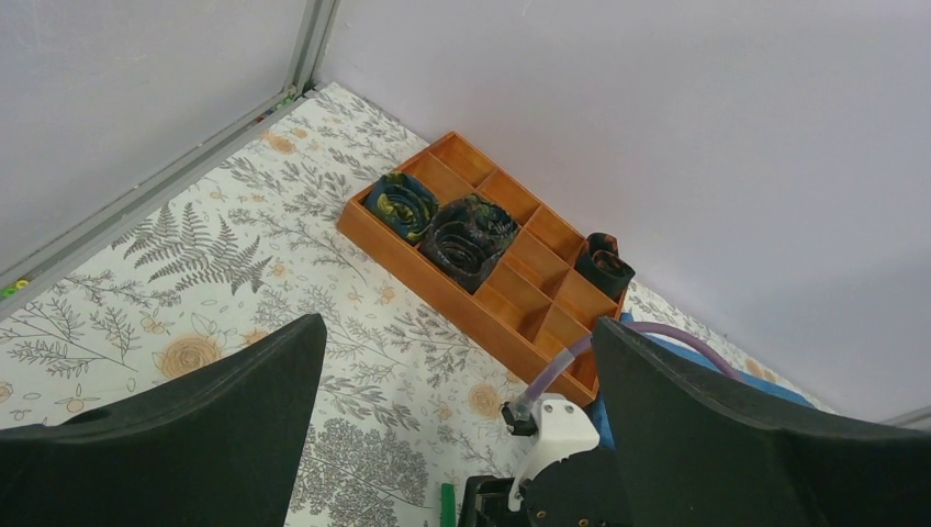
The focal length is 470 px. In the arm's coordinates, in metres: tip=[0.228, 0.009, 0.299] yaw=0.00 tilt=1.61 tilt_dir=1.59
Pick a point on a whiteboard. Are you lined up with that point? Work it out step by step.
Whiteboard: at (134, 76)
Going straight down, the gripper lands: below the image
Gap right in the image ~ -0.224 m
Gap up in the image ~ 0.303 m
Image right, in the arm's axes = (cos(yaw), sin(yaw)) = (cos(0.00), sin(0.00)) = (1.000, 0.000)
Image up, in the arm's axes = (-sin(yaw), cos(yaw)) = (0.000, 1.000)
Move = gap right * image right + gap up * image up = -0.224 * (1.000, 0.000) + 0.303 * (0.000, 1.000) = (-0.224, 0.303) m
Target = tip + move = (0.228, 0.009) + (-0.224, 0.303) = (0.004, 0.312) m
Distance to move = sqrt((-0.224)**2 + 0.303**2) = 0.377 m
Lined up (within 0.02 m)? 0.377 >= 0.02, so no
